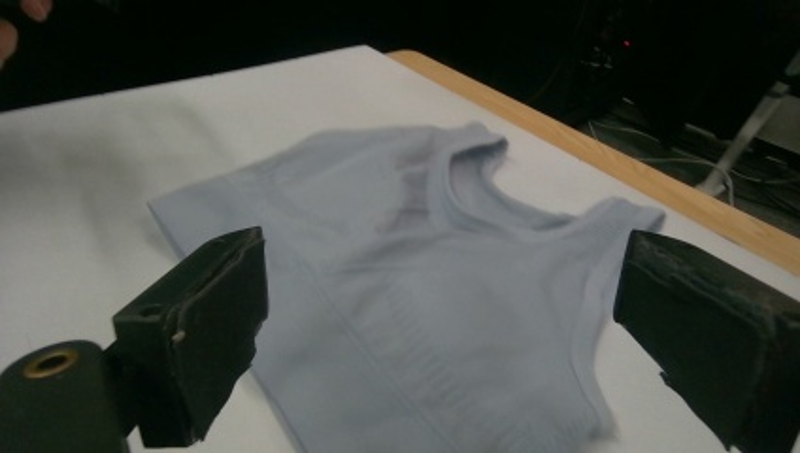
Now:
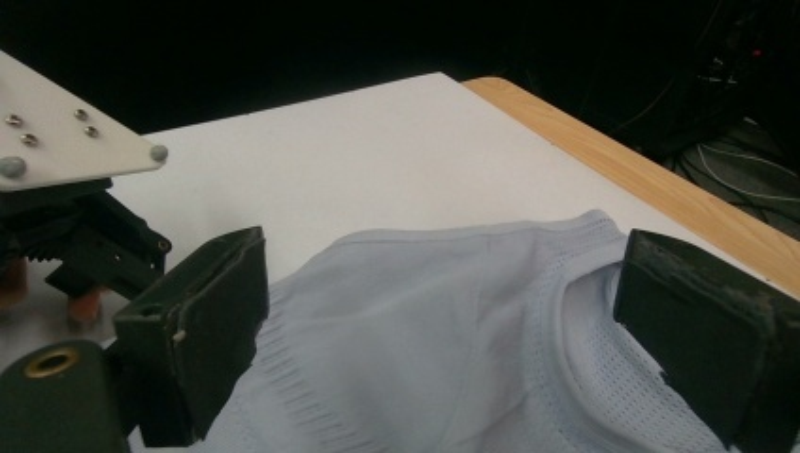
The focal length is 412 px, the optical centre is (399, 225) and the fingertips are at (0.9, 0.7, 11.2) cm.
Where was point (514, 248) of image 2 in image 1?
[417, 137]
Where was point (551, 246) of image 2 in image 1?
[444, 137]
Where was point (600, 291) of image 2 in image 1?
[477, 166]
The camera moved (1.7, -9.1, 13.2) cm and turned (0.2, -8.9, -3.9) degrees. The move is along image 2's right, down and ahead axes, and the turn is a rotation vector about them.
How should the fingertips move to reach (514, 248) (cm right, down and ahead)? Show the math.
In image 1: (417, 137)
Lens distortion: small
With the camera's turn undone = (417, 137) rotated by (-0.2, 8.9, 3.9) degrees = (488, 140)
Shift in y = 140 - 248 = -108 px
Pixels from centre = 140 - 225 = -85 px
Depth = (focal length * move down - pixels from centre * move ahead) / shift = (412 * (-9.1) - (-85) * 13.2) / (-108) = (-3749.2 - (-1122)) / (-108) = -2627.2 / (-108) = 24.3 cm
Right of the camera = (x - centre x) * depth / focal length = (514 - 399) * 24.3 / 412 = 6.8 cm
Down from the camera = (y - centre y) * depth / focal length = (248 - 225) * 24.3 / 412 = 1.4 cm
From the fingertips = (right, down, depth) - fingertips = (6.8, 1.4, 24.3) - (0.9, 0.7, 11.2) = (5.9, 0.7, 13.1) cm
Between the fingers? no
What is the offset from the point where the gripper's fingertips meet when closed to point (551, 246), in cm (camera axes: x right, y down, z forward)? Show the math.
In image 1: (444, 137)
Lens distortion: small
With the camera's turn undone = (444, 137) rotated by (-0.2, 8.9, 3.9) degrees = (516, 141)
Shift in y = 141 - 246 = -105 px
Pixels from centre = 141 - 225 = -84 px
Depth = (focal length * move down - pixels from centre * move ahead) / shift = (412 * (-9.1) - (-84) * 13.2) / (-105) = (-3749.2 - (-1108.8)) / (-105) = -2640.4 / (-105) = 25.1 cm
Right of the camera = (x - centre x) * depth / focal length = (551 - 399) * 25.1 / 412 = 9.3 cm
Down from the camera = (y - centre y) * depth / focal length = (246 - 225) * 25.1 / 412 = 1.3 cm
From the fingertips = (right, down, depth) - fingertips = (9.3, 1.3, 25.1) - (0.9, 0.7, 11.2) = (8.4, 0.6, 13.9) cm
Between the fingers? no
